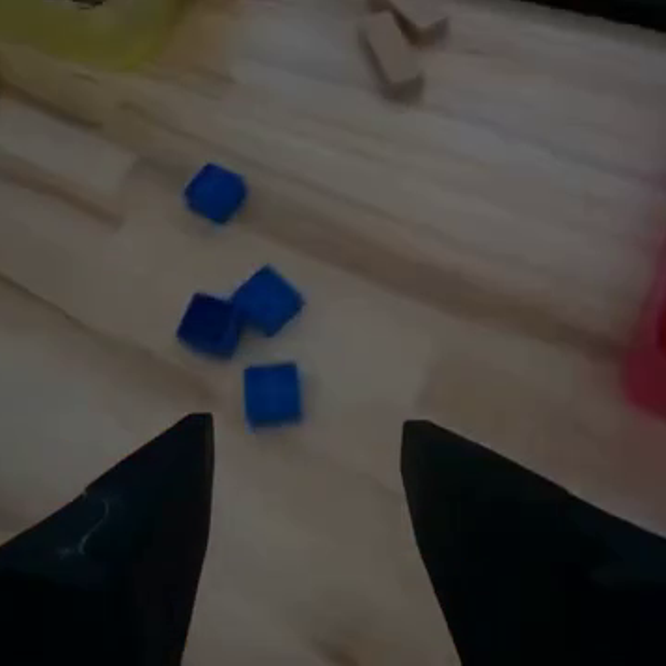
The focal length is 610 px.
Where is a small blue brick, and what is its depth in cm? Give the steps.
Position in the image: (217, 191)
Opposite edges: (193, 181), (240, 205)
Size in the image = sqrt((240 - 193)^2 + (205 - 181)^2) = 53 px
Actual size ≈ 3.7 cm
Depth = focal length * actual size / size in the image = 610 * 3.7 / 53 = 42.6 cm
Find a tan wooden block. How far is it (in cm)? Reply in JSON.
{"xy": [394, 60], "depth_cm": 46.1}
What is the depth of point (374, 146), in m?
0.435
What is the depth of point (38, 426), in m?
0.389
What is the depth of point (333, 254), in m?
0.404
